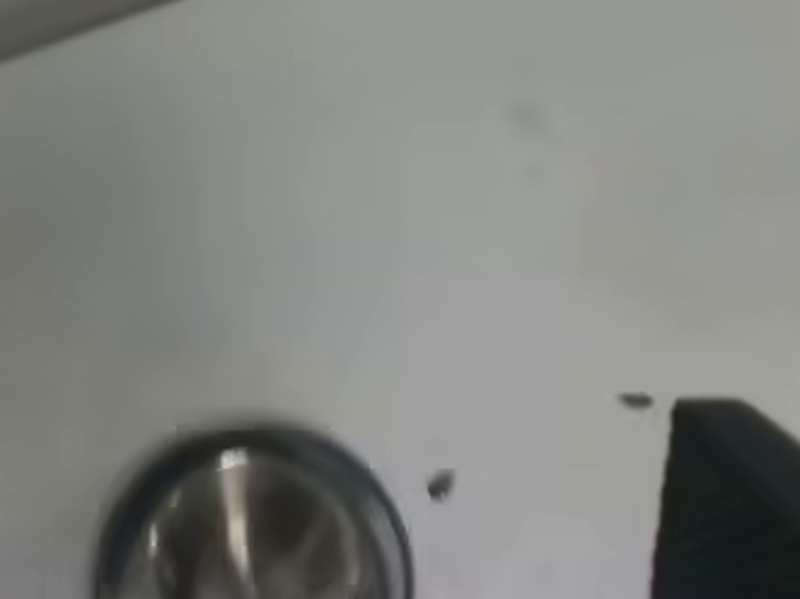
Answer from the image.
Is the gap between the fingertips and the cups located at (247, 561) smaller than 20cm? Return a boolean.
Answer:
False
